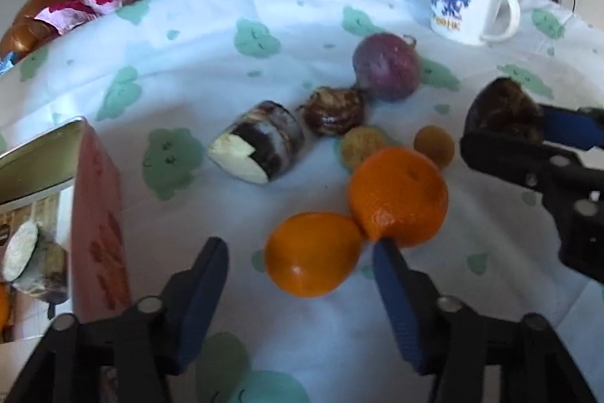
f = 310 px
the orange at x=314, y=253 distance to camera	11.3 centimetres
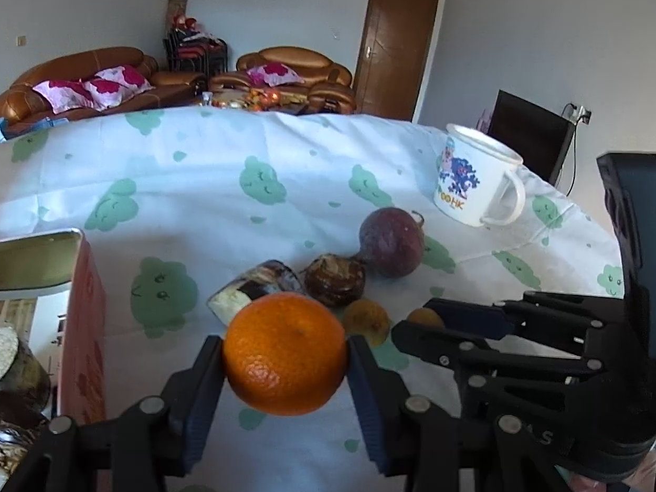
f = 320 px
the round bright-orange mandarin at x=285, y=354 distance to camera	9.9 centimetres
